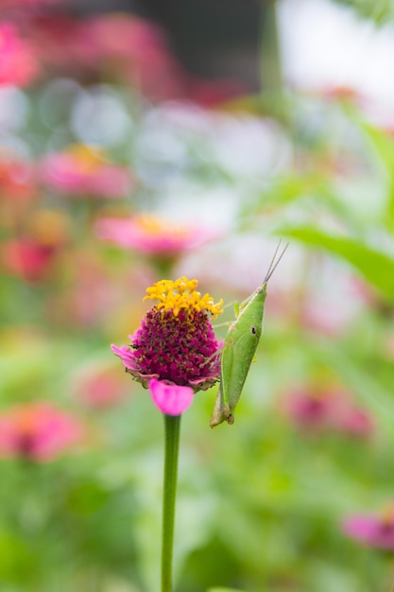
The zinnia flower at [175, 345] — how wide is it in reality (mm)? 28
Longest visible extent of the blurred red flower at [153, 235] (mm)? 47
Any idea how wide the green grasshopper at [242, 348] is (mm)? 6
